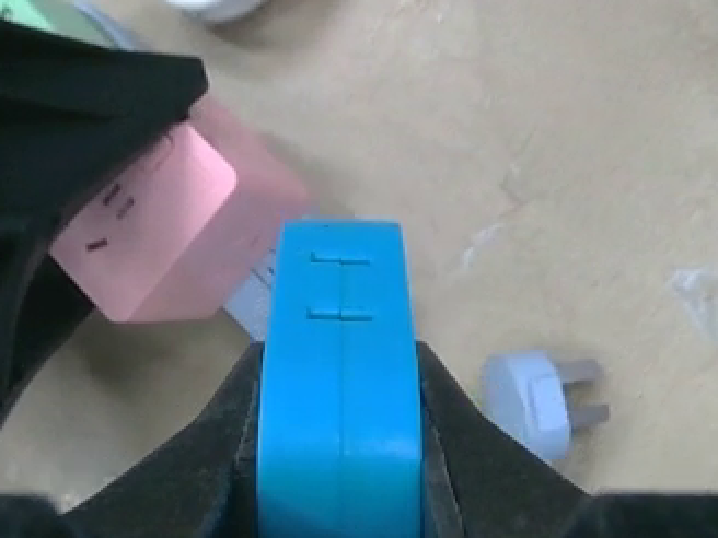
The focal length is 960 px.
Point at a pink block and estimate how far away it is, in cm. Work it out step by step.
Location: (160, 246)
Edges: (98, 308), (267, 149)
Size in pixels = sqrt((267 - 98)**2 + (308 - 149)**2) = 232 px
Physical size ~ 7.0 cm
Depth = focal length * physical size / size in pixels = 960 * 7.0 / 232 = 29.0 cm
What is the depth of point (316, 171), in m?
0.361
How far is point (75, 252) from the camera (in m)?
0.282
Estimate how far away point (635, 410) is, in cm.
31.8
